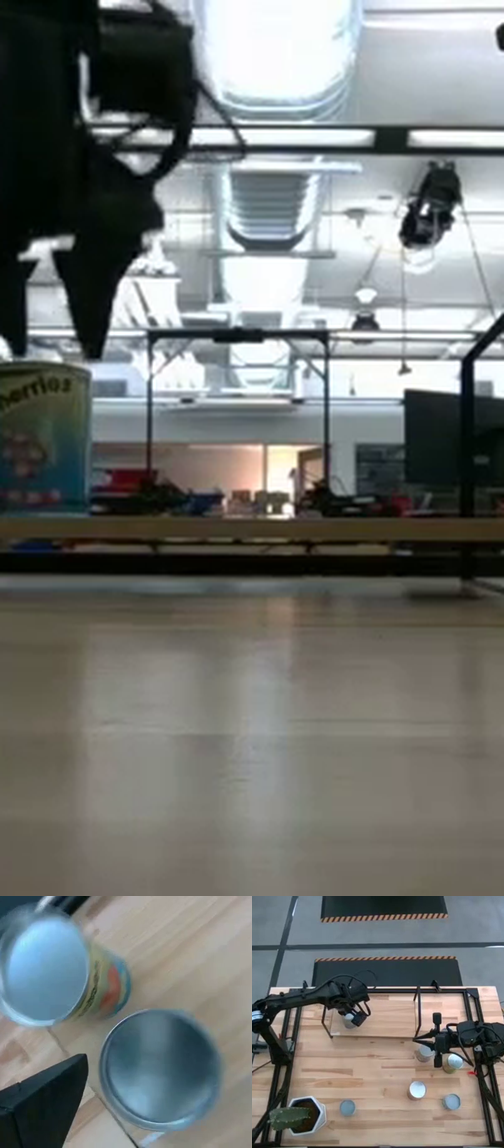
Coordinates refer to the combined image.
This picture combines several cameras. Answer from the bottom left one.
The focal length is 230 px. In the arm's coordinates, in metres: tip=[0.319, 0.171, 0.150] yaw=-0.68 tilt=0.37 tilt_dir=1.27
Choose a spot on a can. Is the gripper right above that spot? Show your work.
Can: pixel (159, 1068)
Going straight down, the gripper lands at: (175, 1058)
Error right in the image ~ -0.009 m
Error up in the image ~ -0.006 m
Image right, in the arm's axes = (cos(yaw), sin(yaw)) = (cos(-0.68), sin(-0.68)) = (0.778, -0.629)
Image up, in the arm's axes = (-sin(yaw), cos(yaw)) = (0.629, 0.778)
Move = error right * image right + error up * image up = -0.009 * (0.778, -0.629) + (-0.006) * (0.629, 0.778) = (-0.011, 0.001) m
Target = tip + move = (0.319, 0.171) + (-0.011, 0.001) = (0.308, 0.172) m
Length of the move = sqrt((-0.011)**2 + 0.001**2) = 0.011 m
Lined up (within 0.02 m)? 0.011 < 0.02, so yes
